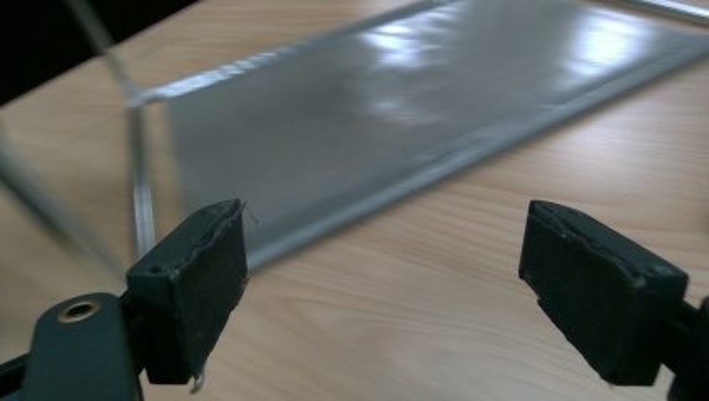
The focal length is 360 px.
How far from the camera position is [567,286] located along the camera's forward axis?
0.078 m

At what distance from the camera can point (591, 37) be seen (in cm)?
32.4

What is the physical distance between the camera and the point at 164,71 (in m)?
0.423

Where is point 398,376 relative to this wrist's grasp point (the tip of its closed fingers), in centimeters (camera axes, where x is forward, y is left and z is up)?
(4.0, -1.0, -6.6)

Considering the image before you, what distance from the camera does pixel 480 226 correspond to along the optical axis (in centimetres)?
19.8

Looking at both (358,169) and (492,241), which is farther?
(358,169)

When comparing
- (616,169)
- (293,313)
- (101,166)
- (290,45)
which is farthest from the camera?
(290,45)

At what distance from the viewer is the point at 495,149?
24.0cm

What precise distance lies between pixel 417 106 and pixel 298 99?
10.8cm

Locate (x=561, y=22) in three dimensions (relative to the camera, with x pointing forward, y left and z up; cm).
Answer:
(35.4, -20.5, 17.7)

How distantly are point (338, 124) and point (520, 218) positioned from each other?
0.155 m

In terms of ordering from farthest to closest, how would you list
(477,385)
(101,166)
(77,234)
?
(101,166)
(77,234)
(477,385)

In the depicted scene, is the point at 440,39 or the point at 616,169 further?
the point at 440,39

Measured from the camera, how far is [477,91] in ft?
0.957

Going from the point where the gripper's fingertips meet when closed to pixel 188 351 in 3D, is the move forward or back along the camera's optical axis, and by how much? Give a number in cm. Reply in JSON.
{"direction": "back", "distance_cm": 4.5}

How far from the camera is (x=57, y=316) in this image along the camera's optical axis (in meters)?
0.060

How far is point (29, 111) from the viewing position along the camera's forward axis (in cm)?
39.8

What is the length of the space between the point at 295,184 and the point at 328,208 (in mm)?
35

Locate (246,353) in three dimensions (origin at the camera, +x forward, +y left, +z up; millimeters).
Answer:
(169, 50, -71)

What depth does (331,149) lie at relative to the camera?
267mm

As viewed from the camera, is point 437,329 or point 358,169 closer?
point 437,329

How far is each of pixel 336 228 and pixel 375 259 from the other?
0.109 ft

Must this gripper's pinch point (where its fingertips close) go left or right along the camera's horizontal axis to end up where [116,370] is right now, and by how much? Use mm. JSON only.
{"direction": "left", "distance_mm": 41}

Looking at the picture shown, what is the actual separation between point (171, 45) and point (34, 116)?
0.178 metres

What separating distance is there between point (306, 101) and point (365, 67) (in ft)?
0.237

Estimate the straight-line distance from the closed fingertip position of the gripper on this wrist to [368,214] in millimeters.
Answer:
105

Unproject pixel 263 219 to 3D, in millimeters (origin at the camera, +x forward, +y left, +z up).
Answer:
(228, 56, -11)
